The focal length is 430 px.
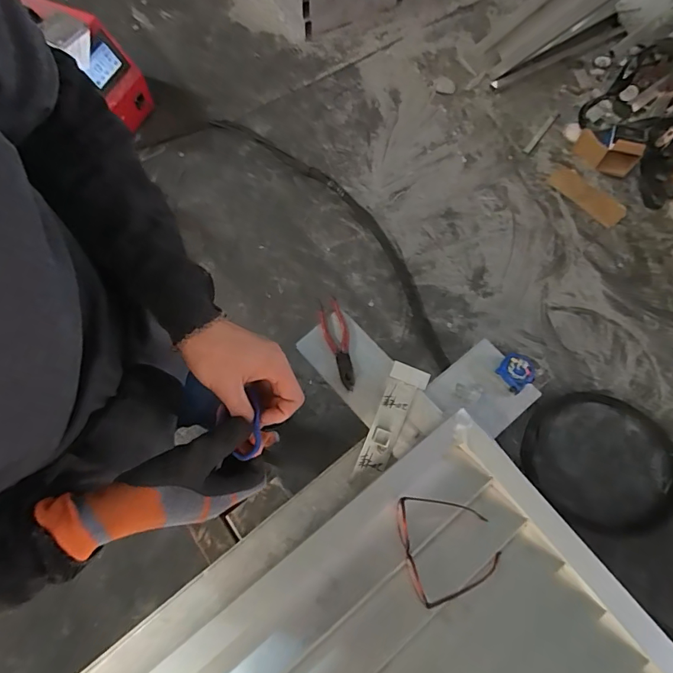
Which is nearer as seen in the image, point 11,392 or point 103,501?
point 11,392

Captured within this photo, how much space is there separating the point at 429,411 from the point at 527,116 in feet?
5.268

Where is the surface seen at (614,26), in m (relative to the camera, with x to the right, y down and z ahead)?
(1.186, -1.322, 1.834)

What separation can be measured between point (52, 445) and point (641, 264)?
6.157ft

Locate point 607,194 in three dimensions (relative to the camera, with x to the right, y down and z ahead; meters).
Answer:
(1.061, -0.556, 1.684)

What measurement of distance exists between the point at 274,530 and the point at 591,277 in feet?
4.759

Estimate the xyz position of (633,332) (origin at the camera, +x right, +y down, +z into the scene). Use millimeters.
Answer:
(1037, -13, 1505)

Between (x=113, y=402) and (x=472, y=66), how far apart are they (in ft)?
6.847

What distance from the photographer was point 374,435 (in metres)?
0.733

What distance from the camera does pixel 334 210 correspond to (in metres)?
1.673

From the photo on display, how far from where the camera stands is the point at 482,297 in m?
1.567

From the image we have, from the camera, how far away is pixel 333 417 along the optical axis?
140.6 centimetres

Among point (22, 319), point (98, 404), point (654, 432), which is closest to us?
point (22, 319)

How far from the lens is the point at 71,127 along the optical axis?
0.362m

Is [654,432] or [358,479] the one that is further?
[654,432]

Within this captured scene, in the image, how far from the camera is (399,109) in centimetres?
184.4

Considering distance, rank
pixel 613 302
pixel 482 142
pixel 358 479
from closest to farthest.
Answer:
1. pixel 358 479
2. pixel 613 302
3. pixel 482 142

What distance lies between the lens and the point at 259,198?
1694 mm

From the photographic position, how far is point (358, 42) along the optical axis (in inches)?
78.80

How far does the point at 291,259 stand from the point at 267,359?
1227mm

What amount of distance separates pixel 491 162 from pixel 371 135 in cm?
50.6

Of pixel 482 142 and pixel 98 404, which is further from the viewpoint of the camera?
pixel 482 142

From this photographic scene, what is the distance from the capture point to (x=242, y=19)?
2.067 meters
